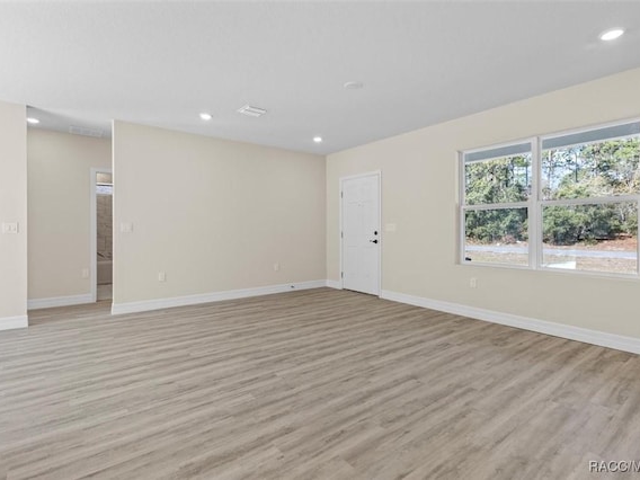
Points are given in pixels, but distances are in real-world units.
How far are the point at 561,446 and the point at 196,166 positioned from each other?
5.30m

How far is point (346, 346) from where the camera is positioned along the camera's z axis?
3279 mm

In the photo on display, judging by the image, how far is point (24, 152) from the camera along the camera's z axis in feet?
12.8

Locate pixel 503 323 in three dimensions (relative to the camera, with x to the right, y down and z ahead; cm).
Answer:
(225, 104, 408)

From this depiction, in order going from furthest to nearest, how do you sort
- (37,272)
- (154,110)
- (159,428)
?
1. (37,272)
2. (154,110)
3. (159,428)

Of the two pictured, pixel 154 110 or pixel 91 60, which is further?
pixel 154 110

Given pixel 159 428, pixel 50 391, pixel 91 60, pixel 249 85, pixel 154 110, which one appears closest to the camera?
pixel 159 428

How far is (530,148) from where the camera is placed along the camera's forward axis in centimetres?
398

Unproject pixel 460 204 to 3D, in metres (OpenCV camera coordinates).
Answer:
(1.97, -0.50, 4.65)

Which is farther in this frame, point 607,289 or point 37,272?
point 37,272

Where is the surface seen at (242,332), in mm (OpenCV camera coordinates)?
(-888, 1066, 3715)

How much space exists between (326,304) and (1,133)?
4.71 metres

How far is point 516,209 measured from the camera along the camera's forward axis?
4114 millimetres

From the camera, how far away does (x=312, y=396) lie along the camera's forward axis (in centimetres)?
230

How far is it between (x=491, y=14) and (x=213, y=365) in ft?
11.3

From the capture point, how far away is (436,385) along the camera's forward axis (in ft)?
8.09

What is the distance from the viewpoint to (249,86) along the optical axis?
3.44m

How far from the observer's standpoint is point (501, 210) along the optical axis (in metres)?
4.27

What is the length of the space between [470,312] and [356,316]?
1.51 meters

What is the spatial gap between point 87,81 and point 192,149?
195cm

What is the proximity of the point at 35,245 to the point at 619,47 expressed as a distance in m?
7.39

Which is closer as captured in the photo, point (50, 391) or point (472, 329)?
point (50, 391)

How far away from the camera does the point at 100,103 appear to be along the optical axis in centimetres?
384
